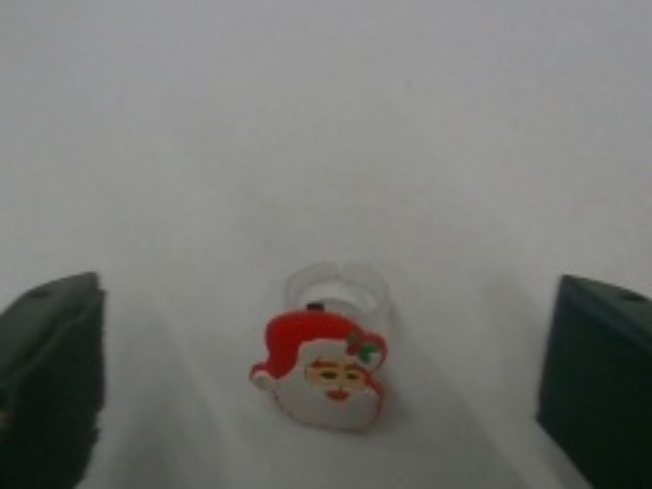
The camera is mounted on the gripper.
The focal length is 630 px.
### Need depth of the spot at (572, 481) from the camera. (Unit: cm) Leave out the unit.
11.3

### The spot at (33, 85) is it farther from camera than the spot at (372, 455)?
Yes.

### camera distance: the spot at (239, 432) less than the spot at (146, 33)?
Yes.

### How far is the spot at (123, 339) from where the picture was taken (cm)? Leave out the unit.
11.8

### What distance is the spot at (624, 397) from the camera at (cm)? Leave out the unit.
7.9

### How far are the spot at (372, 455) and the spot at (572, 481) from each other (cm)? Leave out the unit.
3.5

